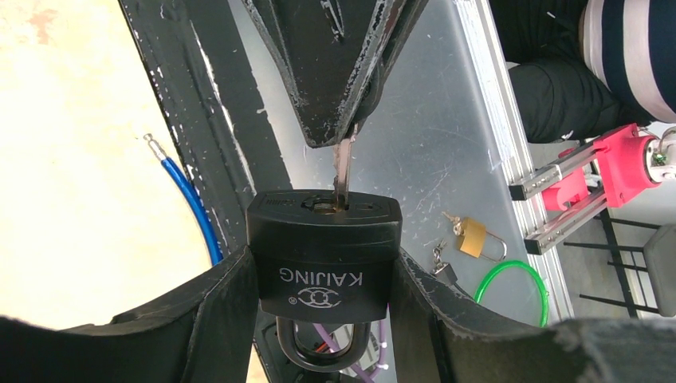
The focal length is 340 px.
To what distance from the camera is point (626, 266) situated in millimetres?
2293

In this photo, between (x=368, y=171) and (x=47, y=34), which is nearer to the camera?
(x=47, y=34)

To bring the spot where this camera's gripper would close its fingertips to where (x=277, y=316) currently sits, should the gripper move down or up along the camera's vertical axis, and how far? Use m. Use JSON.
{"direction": "down", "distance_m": 0.025}

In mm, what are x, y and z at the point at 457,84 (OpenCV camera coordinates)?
(196, -189, 586)

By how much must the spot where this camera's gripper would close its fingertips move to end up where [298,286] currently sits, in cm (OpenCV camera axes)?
(-0.9, 1.0, -2.1)

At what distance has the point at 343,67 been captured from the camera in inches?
3.95

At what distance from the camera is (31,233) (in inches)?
12.75

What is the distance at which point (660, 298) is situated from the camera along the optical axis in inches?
68.12

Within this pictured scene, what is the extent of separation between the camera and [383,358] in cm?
48.4

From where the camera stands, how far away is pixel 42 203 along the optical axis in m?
0.329

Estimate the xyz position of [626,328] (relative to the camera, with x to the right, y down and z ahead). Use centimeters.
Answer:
(2.8, 1.3, 3.3)

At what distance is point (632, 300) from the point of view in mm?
2312

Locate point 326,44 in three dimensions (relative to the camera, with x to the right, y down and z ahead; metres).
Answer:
(-0.005, -0.044, 0.099)

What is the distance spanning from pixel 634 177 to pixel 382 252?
83.6 cm

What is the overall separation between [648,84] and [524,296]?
48.3cm

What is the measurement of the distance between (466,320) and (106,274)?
1.286 ft

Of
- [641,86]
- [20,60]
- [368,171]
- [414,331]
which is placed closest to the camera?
[414,331]

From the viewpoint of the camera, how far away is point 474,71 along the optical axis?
608mm

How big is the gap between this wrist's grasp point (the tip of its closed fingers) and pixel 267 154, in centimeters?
30.1

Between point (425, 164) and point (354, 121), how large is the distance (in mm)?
448

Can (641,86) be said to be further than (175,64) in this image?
Yes

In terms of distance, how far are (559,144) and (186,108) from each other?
2.612 ft

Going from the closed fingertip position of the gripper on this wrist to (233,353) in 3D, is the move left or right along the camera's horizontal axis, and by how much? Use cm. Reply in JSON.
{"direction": "left", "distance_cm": 2.5}

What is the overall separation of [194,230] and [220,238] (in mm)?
30

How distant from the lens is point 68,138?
341 mm

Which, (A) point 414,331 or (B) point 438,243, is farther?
(B) point 438,243

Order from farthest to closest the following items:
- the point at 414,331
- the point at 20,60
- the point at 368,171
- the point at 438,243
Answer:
the point at 438,243
the point at 368,171
the point at 20,60
the point at 414,331
